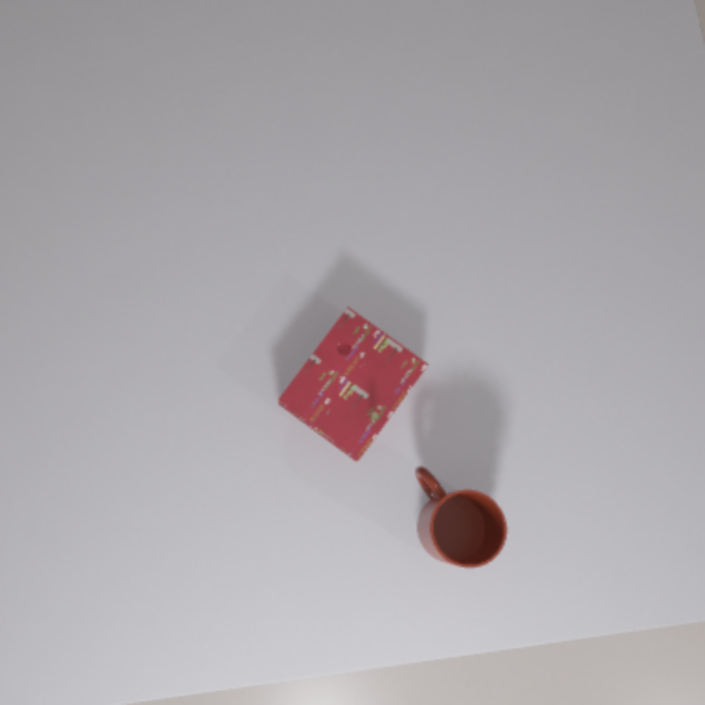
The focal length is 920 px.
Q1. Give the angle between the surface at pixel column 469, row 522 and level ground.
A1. about 0°

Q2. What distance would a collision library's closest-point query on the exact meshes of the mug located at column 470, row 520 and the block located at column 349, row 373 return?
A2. about 5 centimetres

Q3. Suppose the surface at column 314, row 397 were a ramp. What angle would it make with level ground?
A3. about 0°

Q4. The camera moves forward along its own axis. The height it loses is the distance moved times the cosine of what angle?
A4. about 11°

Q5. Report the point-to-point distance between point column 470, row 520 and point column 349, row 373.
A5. about 20 centimetres

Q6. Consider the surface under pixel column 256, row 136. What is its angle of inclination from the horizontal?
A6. about 0°

